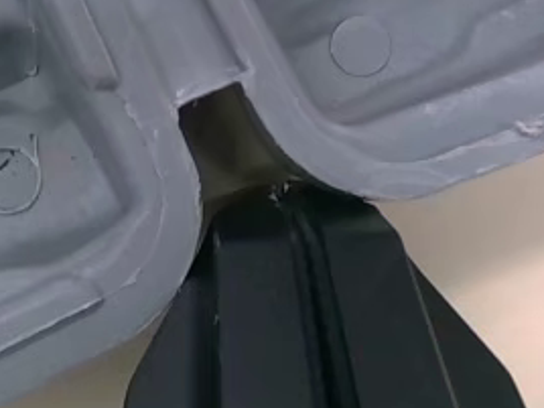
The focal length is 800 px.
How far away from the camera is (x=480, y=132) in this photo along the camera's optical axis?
0.088 m

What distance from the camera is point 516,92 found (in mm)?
89

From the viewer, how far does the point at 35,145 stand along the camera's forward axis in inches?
3.71

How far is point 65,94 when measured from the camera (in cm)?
9.0

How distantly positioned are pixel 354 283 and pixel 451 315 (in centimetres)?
1.0

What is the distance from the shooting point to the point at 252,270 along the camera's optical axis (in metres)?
0.073

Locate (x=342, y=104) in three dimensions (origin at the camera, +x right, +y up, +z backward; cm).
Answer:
(0.8, 1.2, -9.9)

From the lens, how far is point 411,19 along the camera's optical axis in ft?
0.345

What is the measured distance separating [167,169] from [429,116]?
0.098 ft

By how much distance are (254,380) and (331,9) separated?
2.13 inches

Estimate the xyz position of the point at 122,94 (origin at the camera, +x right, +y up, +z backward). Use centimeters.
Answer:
(-1.6, 1.2, -8.2)

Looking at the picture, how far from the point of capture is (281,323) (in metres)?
0.069

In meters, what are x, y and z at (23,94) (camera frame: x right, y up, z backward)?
(-0.031, 0.013, -0.095)

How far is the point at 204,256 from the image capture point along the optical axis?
0.258 ft

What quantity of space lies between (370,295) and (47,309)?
31 millimetres

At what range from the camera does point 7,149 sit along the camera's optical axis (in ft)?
0.310

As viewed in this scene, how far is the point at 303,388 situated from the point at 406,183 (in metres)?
0.031
